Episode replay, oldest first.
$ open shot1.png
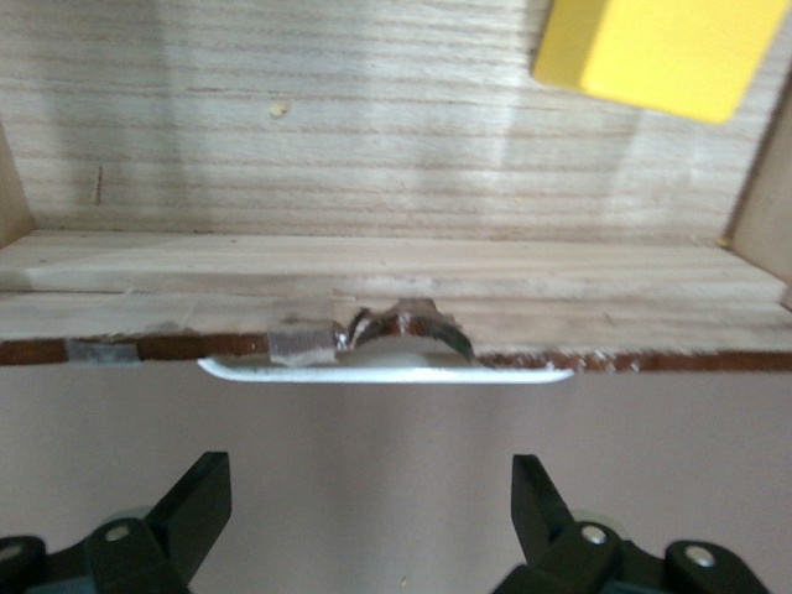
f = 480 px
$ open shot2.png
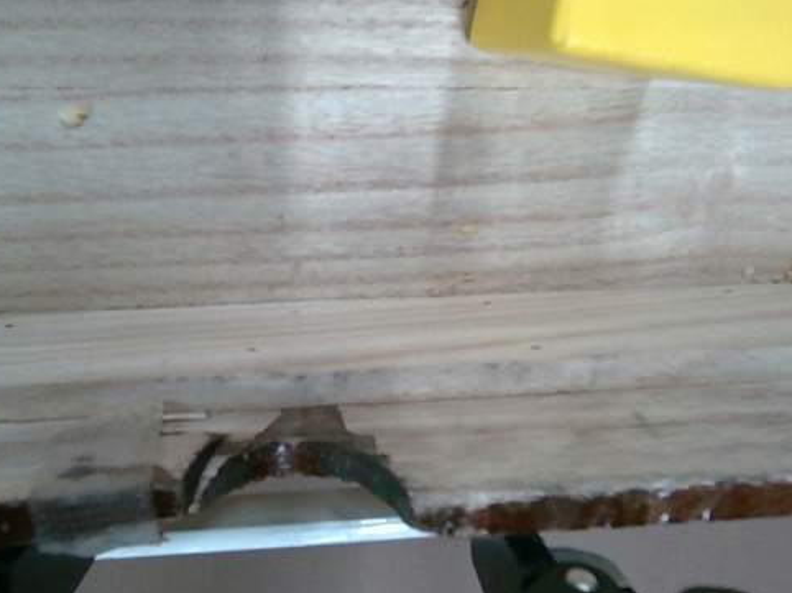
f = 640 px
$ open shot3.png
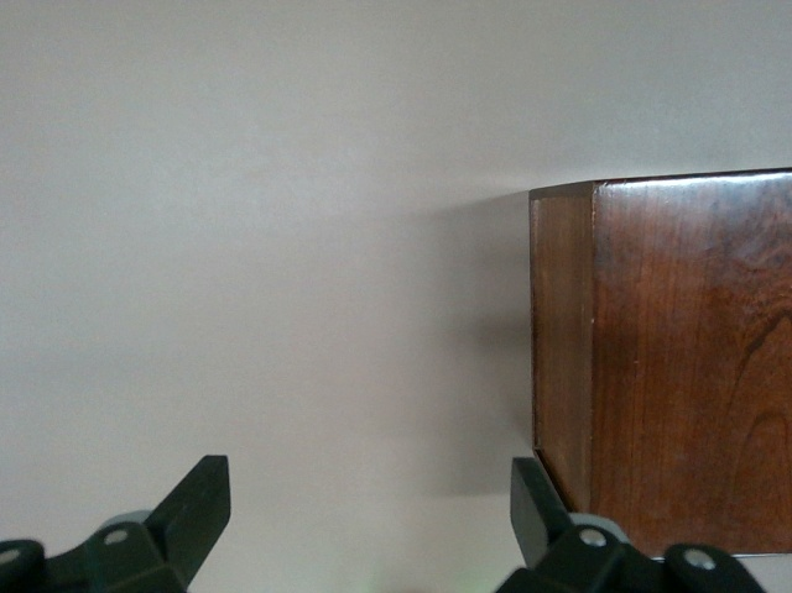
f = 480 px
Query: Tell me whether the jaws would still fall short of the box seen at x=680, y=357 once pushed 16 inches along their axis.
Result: No.
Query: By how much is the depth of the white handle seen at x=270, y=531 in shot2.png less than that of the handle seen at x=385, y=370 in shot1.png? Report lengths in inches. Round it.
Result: 2 inches.
